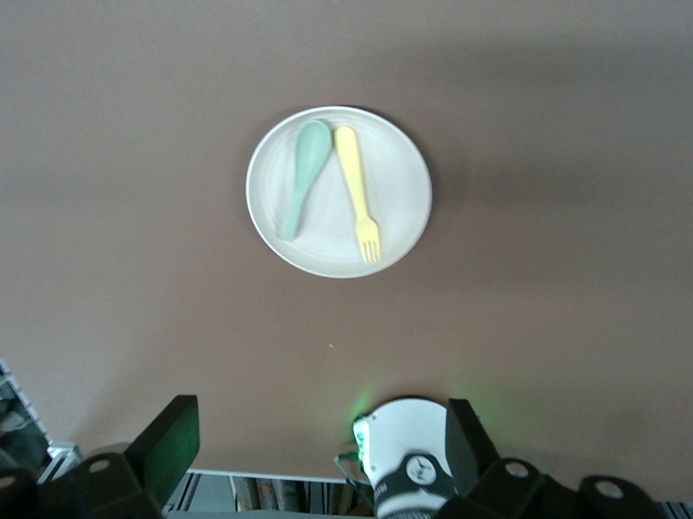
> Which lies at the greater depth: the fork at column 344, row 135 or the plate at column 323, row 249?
plate
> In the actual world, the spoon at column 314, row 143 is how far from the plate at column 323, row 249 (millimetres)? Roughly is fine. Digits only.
135
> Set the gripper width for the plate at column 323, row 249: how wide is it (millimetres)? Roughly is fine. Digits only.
201
